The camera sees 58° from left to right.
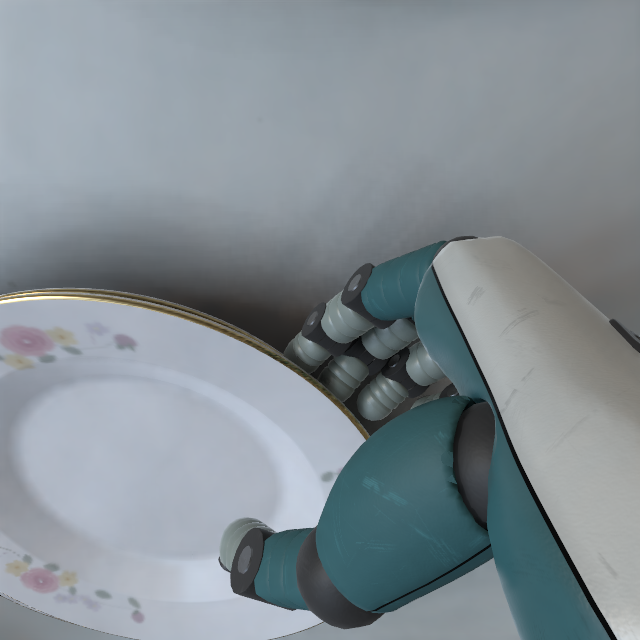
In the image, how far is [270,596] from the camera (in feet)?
0.449

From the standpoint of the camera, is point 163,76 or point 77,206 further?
point 77,206

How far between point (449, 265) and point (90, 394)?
174 millimetres

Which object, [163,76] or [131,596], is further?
[131,596]

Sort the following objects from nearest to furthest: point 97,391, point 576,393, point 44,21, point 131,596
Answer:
point 576,393 → point 44,21 → point 97,391 → point 131,596

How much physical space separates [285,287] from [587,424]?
16.5cm

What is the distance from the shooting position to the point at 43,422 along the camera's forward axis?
0.835ft

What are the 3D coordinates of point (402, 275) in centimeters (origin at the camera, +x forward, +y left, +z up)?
(15.6, -2.2, 1.2)

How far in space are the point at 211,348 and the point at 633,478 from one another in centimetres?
15.1

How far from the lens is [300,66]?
0.189 m

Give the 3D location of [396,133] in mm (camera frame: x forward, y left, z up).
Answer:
(200, -27, 65)

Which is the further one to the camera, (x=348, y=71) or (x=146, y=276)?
(x=146, y=276)

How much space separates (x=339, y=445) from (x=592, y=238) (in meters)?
0.125

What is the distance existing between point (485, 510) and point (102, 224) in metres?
0.182

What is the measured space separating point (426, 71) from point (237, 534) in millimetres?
156

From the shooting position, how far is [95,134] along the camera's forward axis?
0.203 m

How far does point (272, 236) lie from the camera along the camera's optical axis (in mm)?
222

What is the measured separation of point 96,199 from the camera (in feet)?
0.710

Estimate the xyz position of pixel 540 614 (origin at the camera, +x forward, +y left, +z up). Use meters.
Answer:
(0.075, -0.029, -0.039)

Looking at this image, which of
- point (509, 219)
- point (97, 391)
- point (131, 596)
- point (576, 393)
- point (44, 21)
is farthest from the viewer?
point (131, 596)

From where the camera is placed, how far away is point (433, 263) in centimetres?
13.8

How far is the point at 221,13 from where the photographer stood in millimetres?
181

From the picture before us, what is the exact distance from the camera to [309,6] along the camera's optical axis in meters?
0.180
